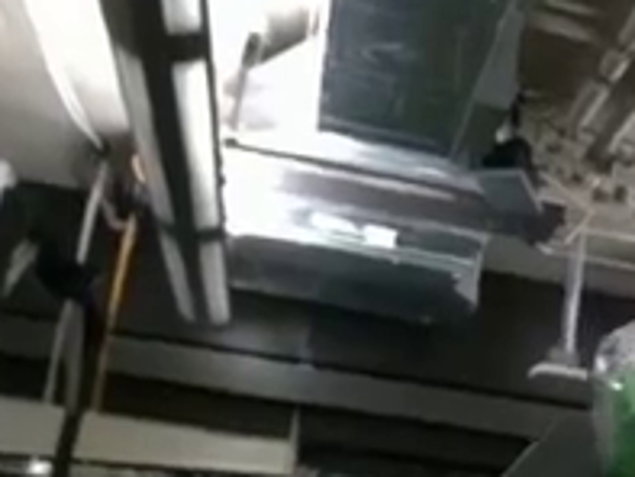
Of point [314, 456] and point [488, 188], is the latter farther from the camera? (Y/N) N
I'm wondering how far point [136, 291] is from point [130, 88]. 2.57m
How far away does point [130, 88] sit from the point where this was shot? 2.60m
